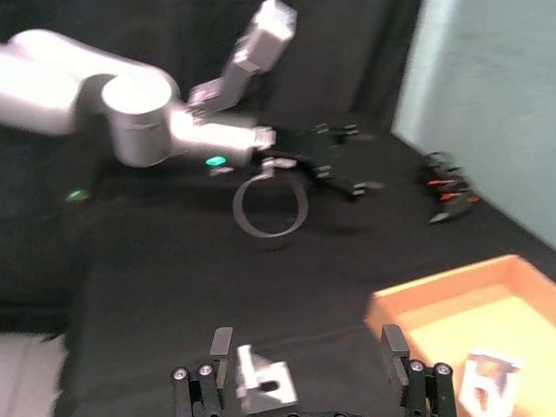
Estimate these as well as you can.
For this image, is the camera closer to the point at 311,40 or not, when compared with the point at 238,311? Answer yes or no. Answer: No.
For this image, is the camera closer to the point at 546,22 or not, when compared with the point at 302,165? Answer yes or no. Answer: No.
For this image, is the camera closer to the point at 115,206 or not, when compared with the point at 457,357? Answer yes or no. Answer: No.
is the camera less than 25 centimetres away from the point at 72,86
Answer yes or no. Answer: No.
